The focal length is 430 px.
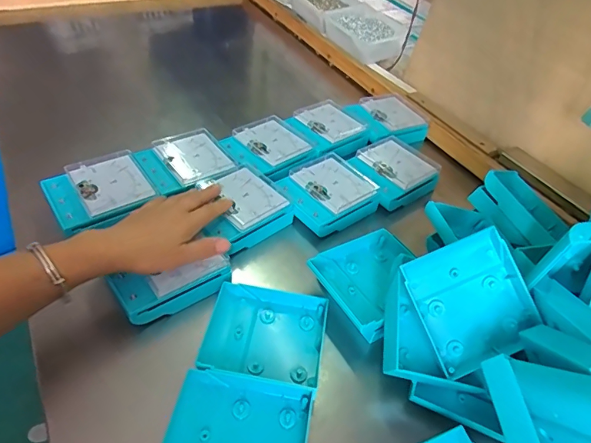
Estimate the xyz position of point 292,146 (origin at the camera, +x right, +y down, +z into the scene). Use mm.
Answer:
(-5, -109, 634)

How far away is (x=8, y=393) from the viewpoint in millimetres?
1101

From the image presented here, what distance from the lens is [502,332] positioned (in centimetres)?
41.8

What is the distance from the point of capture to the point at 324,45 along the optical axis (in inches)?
37.63

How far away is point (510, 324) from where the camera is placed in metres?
0.42

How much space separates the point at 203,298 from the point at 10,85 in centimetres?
106.6

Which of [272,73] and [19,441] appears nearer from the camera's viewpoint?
[19,441]

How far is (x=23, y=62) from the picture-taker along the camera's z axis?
1105 millimetres

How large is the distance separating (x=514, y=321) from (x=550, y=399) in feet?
0.32

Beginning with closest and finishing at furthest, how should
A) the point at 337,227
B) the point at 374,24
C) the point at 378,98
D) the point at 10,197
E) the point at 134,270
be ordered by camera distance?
1. the point at 134,270
2. the point at 337,227
3. the point at 378,98
4. the point at 374,24
5. the point at 10,197

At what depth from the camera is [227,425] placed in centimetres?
37.5

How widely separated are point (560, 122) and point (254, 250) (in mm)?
468

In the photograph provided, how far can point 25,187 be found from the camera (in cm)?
136.6

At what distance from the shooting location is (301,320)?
46.0 centimetres

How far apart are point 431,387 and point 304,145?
368 mm

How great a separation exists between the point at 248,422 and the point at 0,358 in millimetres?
1081

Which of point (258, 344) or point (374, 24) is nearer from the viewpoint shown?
point (258, 344)

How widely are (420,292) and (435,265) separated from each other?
1.17 inches

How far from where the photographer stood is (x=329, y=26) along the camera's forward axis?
93.4 cm

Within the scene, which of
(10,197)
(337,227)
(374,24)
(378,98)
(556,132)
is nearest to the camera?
(337,227)

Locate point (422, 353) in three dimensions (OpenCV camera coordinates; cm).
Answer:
(12.2, 12.6, 41.3)

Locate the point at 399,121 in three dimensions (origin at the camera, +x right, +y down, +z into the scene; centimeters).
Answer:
(17.2, -16.7, 71.6)

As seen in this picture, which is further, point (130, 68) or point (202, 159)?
point (130, 68)
